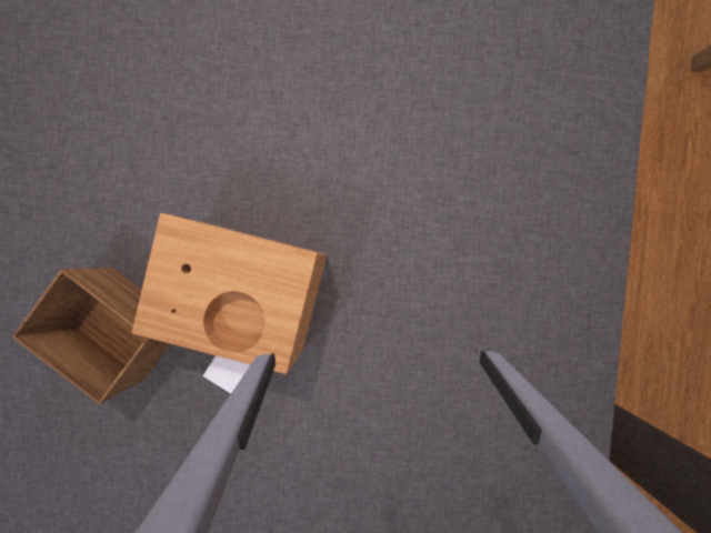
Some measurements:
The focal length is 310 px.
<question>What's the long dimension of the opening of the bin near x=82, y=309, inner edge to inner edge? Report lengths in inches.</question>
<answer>3.7</answer>
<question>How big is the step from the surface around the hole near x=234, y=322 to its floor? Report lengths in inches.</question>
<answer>0.6</answer>
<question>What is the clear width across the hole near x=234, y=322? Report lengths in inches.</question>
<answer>2.0</answer>
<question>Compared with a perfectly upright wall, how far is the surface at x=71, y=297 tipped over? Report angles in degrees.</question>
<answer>0</answer>
